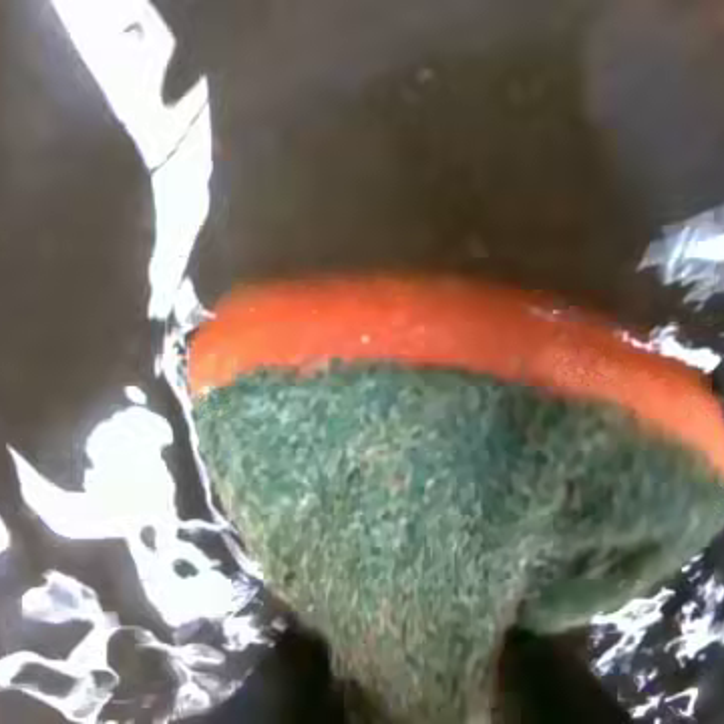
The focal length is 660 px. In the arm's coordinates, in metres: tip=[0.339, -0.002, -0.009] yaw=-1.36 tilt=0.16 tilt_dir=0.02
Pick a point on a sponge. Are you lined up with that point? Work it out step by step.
Sponge: at (467, 489)
Where the gripper would land: (420, 595)
Gap right in the picture ~ 0.004 m
Gap up in the picture ~ 0.028 m
Picture right, in the arm's axes = (cos(yaw), sin(yaw)) = (cos(-1.36), sin(-1.36)) = (0.209, -0.978)
Picture up, in the arm's axes = (-sin(yaw), cos(yaw)) = (0.978, 0.209)
Move = gap right * picture right + gap up * picture up = 0.004 * (0.209, -0.978) + 0.028 * (0.978, 0.209) = (0.028, 0.002) m
Target = tip + move = (0.339, -0.002) + (0.028, 0.002) = (0.367, 0.000) m
Distance to move = sqrt(0.028**2 + 0.002**2) = 0.028 m
Lined up (within 0.02 m)? 0.028 >= 0.02, so no
